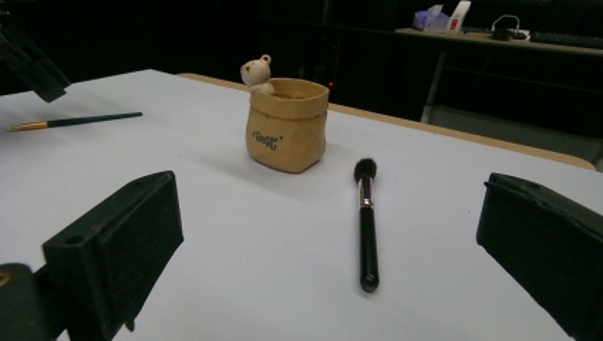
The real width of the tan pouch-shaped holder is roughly 77 millimetres.
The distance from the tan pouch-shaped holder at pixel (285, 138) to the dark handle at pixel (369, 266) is 145 millimetres.
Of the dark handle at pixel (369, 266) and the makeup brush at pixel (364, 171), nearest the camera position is the dark handle.
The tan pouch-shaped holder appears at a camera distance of 291 millimetres.
